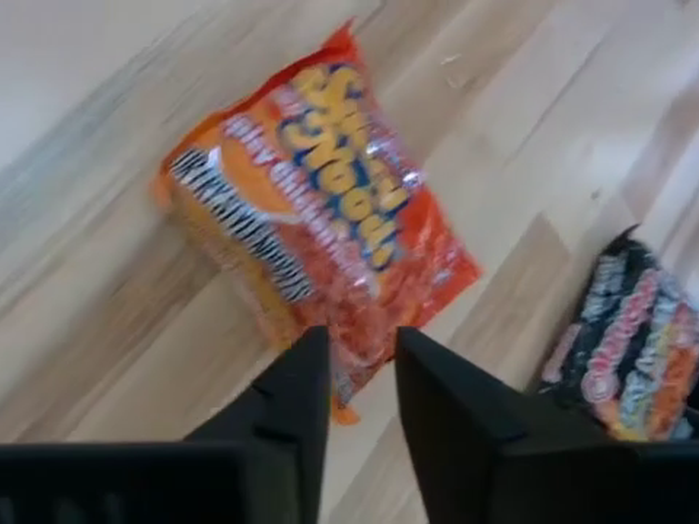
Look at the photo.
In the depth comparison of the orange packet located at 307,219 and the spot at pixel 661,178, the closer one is the orange packet located at 307,219.
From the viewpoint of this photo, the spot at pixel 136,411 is 195 millimeters away.
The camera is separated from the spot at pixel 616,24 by 355 millimeters.
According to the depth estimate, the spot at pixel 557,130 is 327 millimeters from the camera.
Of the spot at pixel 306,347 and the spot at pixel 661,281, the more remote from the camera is the spot at pixel 661,281.
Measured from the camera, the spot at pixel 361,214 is 199 millimeters away.
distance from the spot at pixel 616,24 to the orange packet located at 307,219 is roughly 312 millimeters
